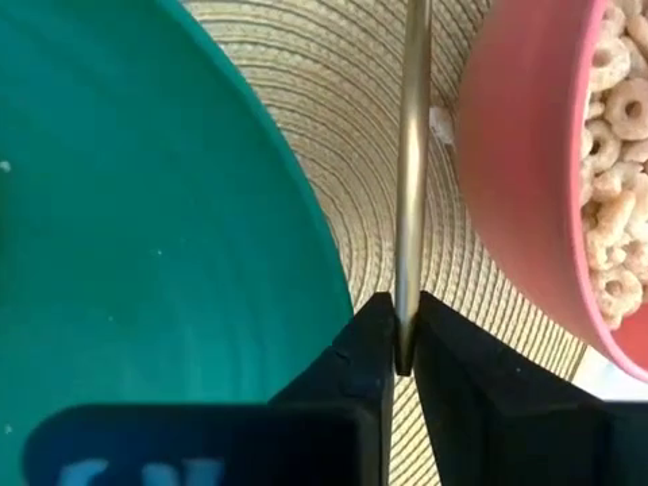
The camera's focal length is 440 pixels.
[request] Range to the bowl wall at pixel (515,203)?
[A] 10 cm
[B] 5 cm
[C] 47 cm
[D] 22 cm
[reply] [A] 10 cm
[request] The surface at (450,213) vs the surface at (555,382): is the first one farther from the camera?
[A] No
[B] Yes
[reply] [B] Yes
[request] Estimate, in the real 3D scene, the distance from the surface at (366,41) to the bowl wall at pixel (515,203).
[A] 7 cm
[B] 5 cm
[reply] [A] 7 cm
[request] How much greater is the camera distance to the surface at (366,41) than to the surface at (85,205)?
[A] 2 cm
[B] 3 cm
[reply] [B] 3 cm
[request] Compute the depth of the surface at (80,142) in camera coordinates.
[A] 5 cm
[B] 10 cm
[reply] [B] 10 cm
